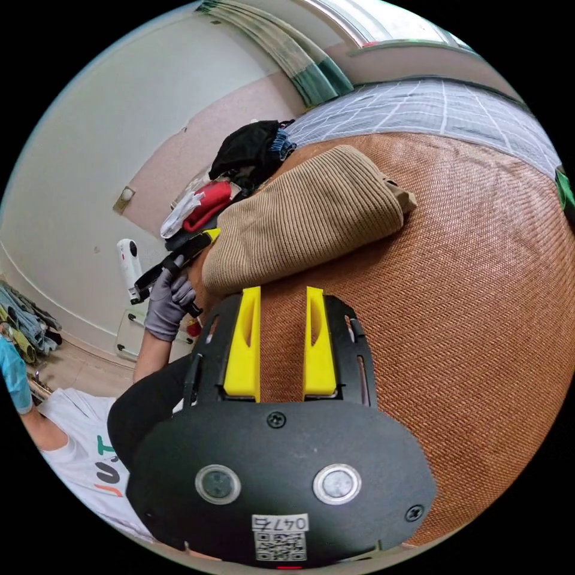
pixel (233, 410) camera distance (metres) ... 0.046
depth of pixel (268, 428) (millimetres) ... 42
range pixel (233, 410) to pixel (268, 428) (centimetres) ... 1.3
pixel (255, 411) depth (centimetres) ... 4.7
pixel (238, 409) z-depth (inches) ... 1.8
